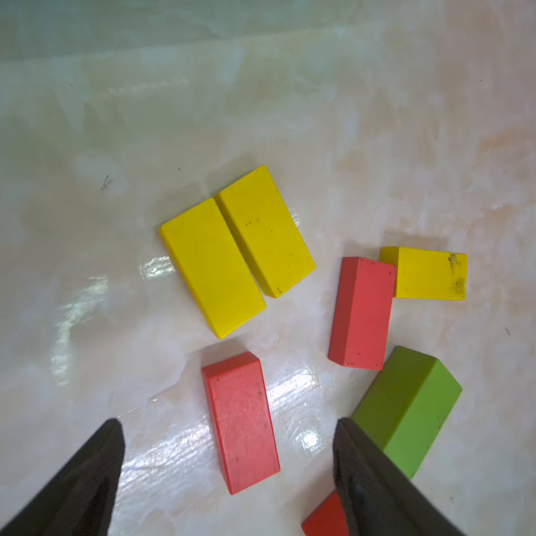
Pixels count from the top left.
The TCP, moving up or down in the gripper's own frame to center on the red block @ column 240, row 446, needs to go 5.9 cm down.
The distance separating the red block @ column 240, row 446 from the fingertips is 6.9 cm.
